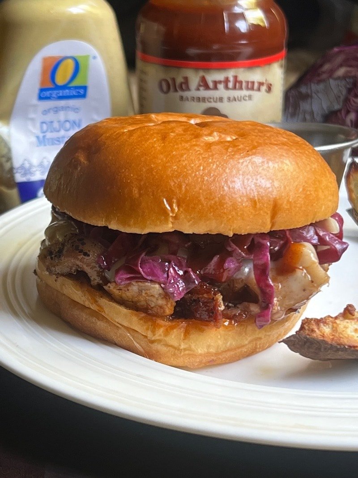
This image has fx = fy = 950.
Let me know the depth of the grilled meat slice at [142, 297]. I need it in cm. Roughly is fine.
About 35 cm from the camera.
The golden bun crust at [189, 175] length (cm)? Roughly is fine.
Best guess, 10 cm.
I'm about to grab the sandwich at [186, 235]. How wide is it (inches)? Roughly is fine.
About 4 in across.
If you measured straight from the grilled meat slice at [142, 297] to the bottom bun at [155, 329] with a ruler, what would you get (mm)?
About 13 mm apart.
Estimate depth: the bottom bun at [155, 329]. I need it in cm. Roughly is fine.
The camera is 35 cm from the bottom bun at [155, 329].
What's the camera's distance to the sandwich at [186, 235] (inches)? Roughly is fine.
It's roughly 14 in from the lens.
